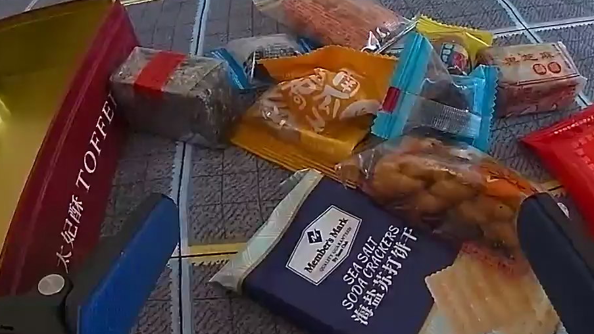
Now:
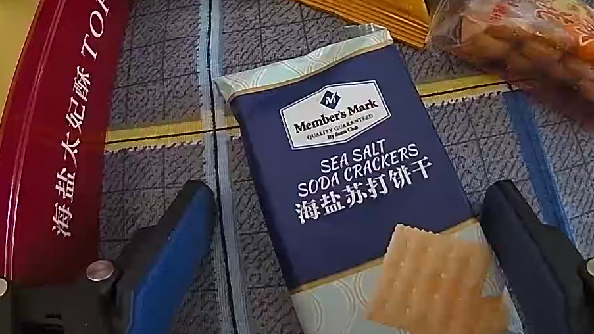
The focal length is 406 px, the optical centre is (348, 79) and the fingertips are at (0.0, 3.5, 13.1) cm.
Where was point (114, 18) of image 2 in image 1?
[105, 158]
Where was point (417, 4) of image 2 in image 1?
[345, 160]
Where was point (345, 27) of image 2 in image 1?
[290, 179]
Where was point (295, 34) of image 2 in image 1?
[249, 182]
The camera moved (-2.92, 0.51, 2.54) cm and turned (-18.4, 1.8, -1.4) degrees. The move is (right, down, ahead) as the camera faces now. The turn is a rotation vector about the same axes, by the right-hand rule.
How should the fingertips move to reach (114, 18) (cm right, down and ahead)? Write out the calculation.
Match in image 1: (105, 158)
Lens distortion: too large to triangulate
Estimated depth: about 14.2 cm
Right of the camera: about -9.4 cm
Down from the camera: about -2.4 cm
Offset = (right, down, depth) - fingertips = (-9.4, -2.4, 14.2) - (0.0, 3.5, 13.1) = (-9.4, -5.9, 1.1) cm
Between the fingers? no
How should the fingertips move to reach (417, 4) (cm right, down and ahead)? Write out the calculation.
Match in image 1: (345, 160)
Lens distortion: small
With the camera's turn undone = (345, 160) rotated by (18.4, -1.8, 1.4) degrees = (332, 28)
Disparity in x = 332 - 417 = -85 px
Pixels from centre = 332 - 348 = -16 px
Depth = (focal length * move right - pixels from centre * move ahead) / disparity = (406 * (-2.92) - (-16) * 2.54) / (-85) = (-1185.52 - (-40.64)) / (-85) = -1144.88 / (-85) = 13.5 cm
Right of the camera = (x - centre x) * depth / focal length = (417 - 348) * 13.5 / 406 = 2.3 cm
Down from the camera = (y - centre y) * depth / focal length = (4 - 79) * 13.5 / 406 = -2.5 cm
Offset = (right, down, depth) - fingertips = (2.3, -2.5, 13.5) - (0.0, 3.5, 13.1) = (2.3, -6.0, 0.4) cm
Between the fingers? no
